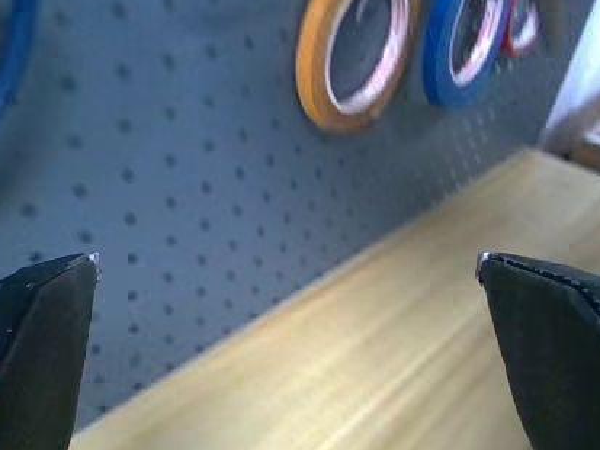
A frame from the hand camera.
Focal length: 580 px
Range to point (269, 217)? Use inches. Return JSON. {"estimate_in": 13.9}
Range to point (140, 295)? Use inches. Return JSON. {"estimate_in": 11.7}
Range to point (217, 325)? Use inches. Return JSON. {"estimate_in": 14.3}
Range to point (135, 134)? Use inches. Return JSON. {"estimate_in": 9.7}
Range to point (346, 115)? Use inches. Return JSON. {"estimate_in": 13.6}
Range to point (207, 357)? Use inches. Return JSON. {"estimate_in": 14.2}
